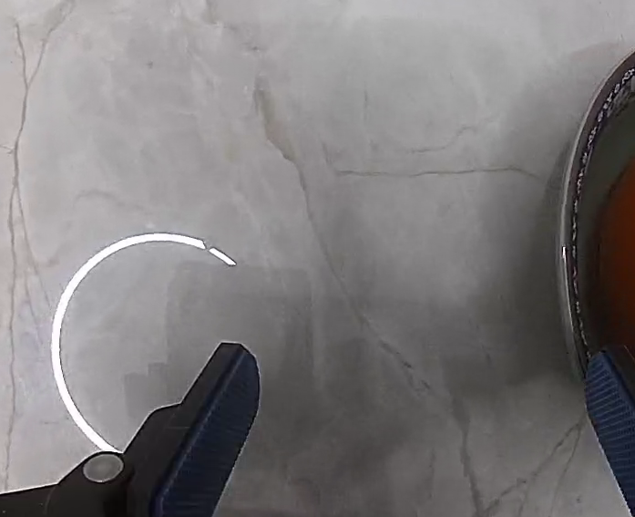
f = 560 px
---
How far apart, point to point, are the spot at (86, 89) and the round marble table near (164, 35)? A straight line from the spot at (86, 89) to the round marble table near (164, 35) would be 0.030 metres long.
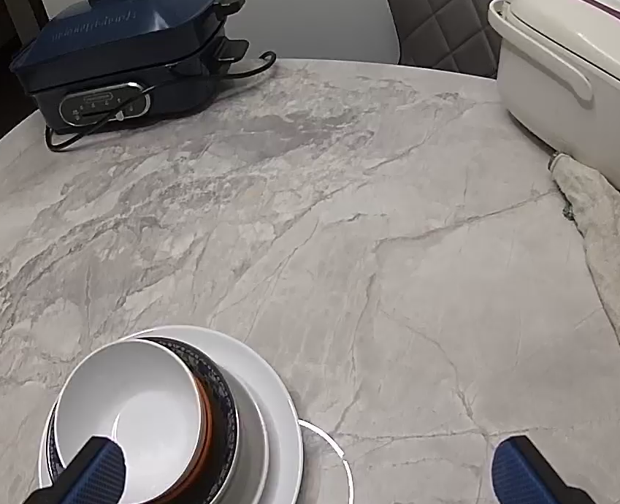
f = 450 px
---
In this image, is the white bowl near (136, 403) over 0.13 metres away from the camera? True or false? true
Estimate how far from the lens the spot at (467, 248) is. From where the picture was taken, the spot at (467, 248) is about 0.424 metres away.
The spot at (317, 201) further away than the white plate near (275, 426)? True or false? true
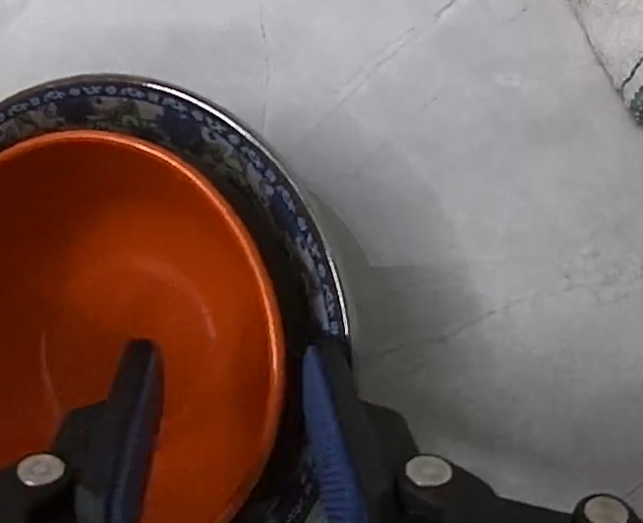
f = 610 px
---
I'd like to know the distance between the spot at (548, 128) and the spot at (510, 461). The 3D distance between the spot at (548, 128) and the spot at (510, 461) comes to 0.100 metres.
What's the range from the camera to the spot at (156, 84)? By my estimate, the spot at (156, 84) is 0.139 metres from the camera.
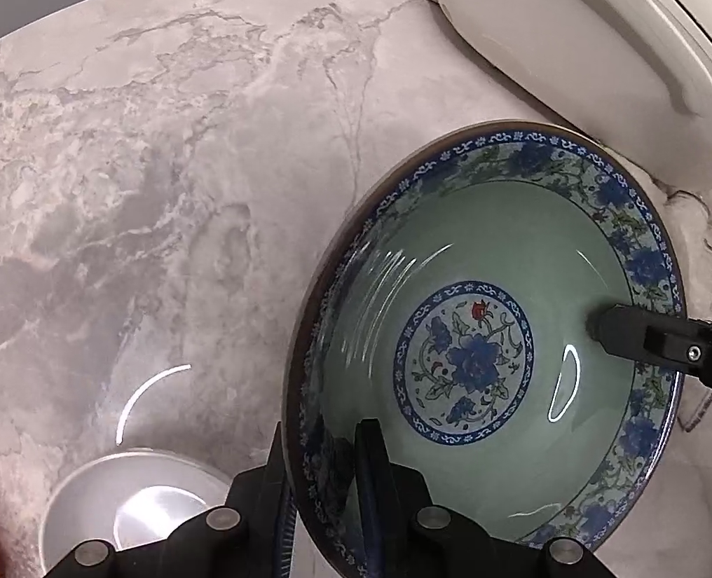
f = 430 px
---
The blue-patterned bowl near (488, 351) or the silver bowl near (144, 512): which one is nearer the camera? Of the blue-patterned bowl near (488, 351) and the silver bowl near (144, 512), the shallower in depth is the blue-patterned bowl.
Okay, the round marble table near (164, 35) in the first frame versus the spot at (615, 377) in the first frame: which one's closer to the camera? Between the spot at (615, 377) in the first frame and the round marble table near (164, 35) in the first frame, the nearer to the camera turns out to be the spot at (615, 377) in the first frame.
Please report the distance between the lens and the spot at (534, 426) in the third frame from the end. Measured from the camera, the spot at (534, 426) in the third frame from the end is 0.305 metres away.
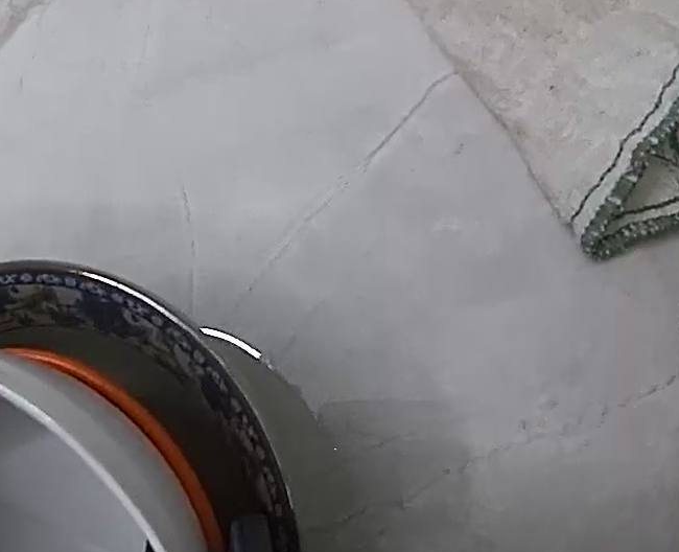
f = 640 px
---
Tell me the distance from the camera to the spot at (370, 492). The camera is separated from the spot at (370, 492) by 0.171 metres.
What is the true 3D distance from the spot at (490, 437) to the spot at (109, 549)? The actual distance between the spot at (490, 437) and the spot at (109, 549) is close to 0.106 metres.
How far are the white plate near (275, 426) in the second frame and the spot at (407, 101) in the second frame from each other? In the real scene, the white plate near (275, 426) in the second frame and the spot at (407, 101) in the second frame are separated by 0.481 metres, point to point.
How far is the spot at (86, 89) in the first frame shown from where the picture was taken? The depth of the spot at (86, 89) in the first frame shown is 0.161 metres.
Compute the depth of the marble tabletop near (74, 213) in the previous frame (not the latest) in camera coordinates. Seen from the camera, the marble tabletop near (74, 213) in the previous frame (not the latest) lies at a depth of 0.191 metres.
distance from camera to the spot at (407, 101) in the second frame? The image puts the spot at (407, 101) in the second frame at a depth of 0.601 metres.
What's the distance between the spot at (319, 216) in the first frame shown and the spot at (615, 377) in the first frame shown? The distance from the spot at (319, 216) in the first frame shown to the spot at (615, 377) in the first frame shown is 0.098 metres.
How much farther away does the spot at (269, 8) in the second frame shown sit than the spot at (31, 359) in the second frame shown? The camera's distance to the spot at (269, 8) in the second frame shown is greater than its distance to the spot at (31, 359) in the second frame shown by 0.606 metres.
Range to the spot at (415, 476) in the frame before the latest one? In camera coordinates, the spot at (415, 476) in the frame before the latest one has a depth of 0.096 metres.
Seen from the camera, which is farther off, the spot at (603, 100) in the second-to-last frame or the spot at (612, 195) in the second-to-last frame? Checking the spot at (603, 100) in the second-to-last frame against the spot at (612, 195) in the second-to-last frame, the farther from the camera turns out to be the spot at (603, 100) in the second-to-last frame.
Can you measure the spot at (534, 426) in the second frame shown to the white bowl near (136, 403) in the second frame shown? The actual distance between the spot at (534, 426) in the second frame shown and the white bowl near (136, 403) in the second frame shown is close to 0.304 metres.
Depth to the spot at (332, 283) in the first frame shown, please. Seen from the camera, the spot at (332, 283) in the first frame shown lies at a depth of 0.167 metres.
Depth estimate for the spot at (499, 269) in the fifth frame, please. From the lens, the spot at (499, 269) in the fifth frame is about 0.184 metres away.
